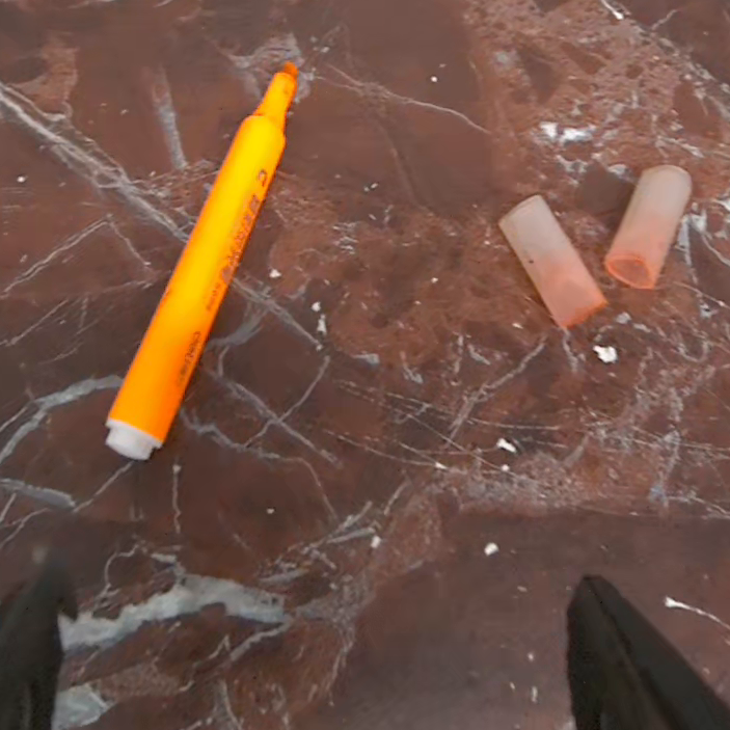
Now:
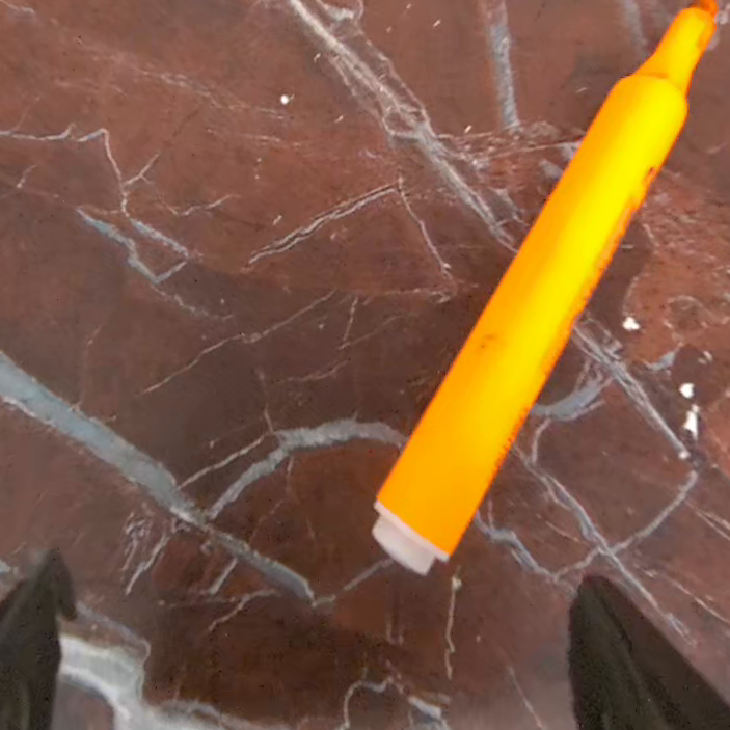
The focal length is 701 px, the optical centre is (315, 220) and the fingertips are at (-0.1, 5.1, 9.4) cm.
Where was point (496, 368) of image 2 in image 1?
[172, 315]
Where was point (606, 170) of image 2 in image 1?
[231, 178]
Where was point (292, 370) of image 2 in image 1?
[43, 356]
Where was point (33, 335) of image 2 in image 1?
out of view
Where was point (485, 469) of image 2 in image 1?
[174, 378]
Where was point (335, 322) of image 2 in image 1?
[72, 317]
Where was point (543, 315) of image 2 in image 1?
[199, 274]
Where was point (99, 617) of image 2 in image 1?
out of view
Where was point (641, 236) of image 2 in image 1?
[274, 217]
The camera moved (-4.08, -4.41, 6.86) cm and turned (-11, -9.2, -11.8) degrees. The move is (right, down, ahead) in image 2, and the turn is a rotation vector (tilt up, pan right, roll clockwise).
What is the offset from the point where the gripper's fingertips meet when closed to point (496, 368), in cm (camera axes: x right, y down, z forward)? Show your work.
Match in image 1: (172, 315)
Lens distortion: small
Corrected for the turn = (172, 315) rotated by (11, 9.2, 11.8) degrees = (284, 161)
Disparity in x = 284 - 496 = -212 px
Pixels from centre = 284 - 315 = -31 px
Depth = (focal length * move right - pixels from centre * move ahead) / disparity = (701 * (-4.08) - (-31) * 6.86) / (-212) = (-2860.08 - (-212.66)) / (-212) = -2647.42 / (-212) = 12.5 cm
Right of the camera = (x - centre x) * depth / focal length = (496 - 315) * 12.5 / 701 = 3.2 cm
Down from the camera = (y - centre y) * depth / focal length = (368 - 220) * 12.5 / 701 = 2.6 cm
Offset = (right, down, depth) - fingertips = (3.2, 2.6, 12.5) - (-0.1, 5.1, 9.4) = (3.3, -2.5, 3.1) cm
Between the fingers? no
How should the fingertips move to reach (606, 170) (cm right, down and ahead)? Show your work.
Match in image 1: (231, 178)
Lens distortion: small
Corrected for the turn = (231, 178) rotated by (11, 9.2, 11.8) degrees = (367, 36)
Disparity in x = 367 - 606 = -239 px
Pixels from centre = 367 - 315 = 52 px
Depth = (focal length * move right - pixels from centre * move ahead) / disparity = (701 * (-4.08) - 52 * 6.86) / (-239) = (-2860.08 - 356.72) / (-239) = -3216.8 / (-239) = 13.5 cm
Right of the camera = (x - centre x) * depth / focal length = (606 - 315) * 13.5 / 701 = 5.6 cm
Down from the camera = (y - centre y) * depth / focal length = (170 - 220) * 13.5 / 701 = -1.0 cm
Offset = (right, down, depth) - fingertips = (5.6, -1.0, 13.5) - (-0.1, 5.1, 9.4) = (5.7, -6.1, 4.1) cm
Between the fingers? no
